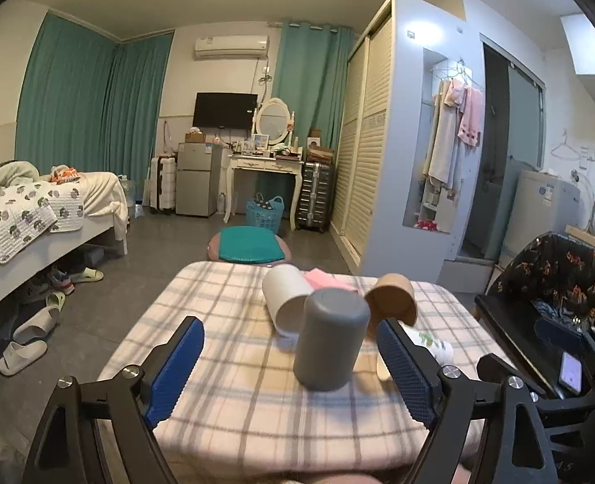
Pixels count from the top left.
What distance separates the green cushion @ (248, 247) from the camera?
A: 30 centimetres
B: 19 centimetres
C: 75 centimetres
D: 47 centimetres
C
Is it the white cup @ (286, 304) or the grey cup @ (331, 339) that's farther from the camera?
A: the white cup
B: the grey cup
A
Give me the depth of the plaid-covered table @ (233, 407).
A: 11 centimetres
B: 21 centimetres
B
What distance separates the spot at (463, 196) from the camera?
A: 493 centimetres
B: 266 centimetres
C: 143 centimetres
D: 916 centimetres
C
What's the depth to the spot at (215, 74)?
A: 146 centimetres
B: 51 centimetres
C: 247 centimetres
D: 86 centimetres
C
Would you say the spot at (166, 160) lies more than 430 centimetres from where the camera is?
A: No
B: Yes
A
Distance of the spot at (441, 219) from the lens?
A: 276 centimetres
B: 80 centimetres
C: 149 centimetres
C
